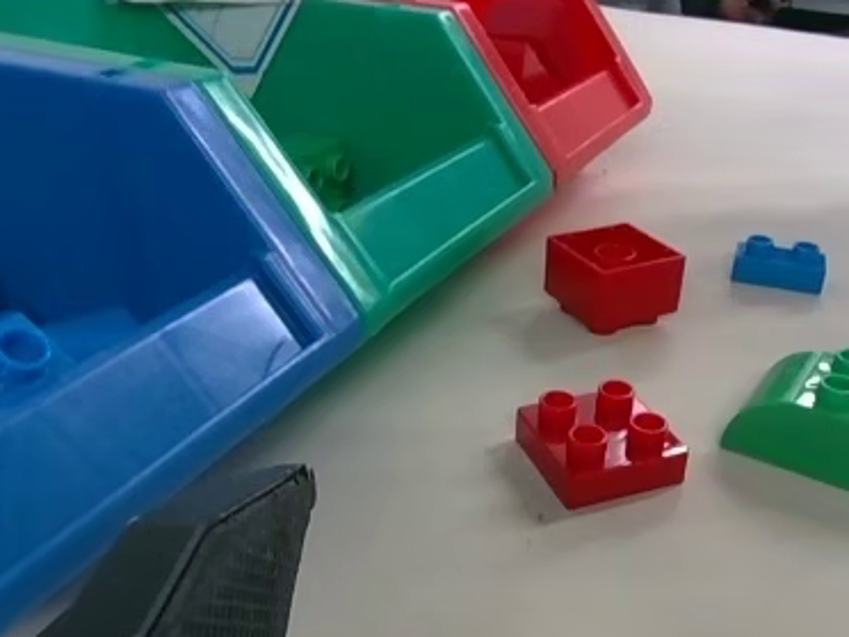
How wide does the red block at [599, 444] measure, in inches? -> Probably around 1.3 inches.
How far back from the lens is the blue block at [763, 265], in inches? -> That's 12.2 inches.
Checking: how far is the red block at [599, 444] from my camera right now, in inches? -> Looks like 7.9 inches.
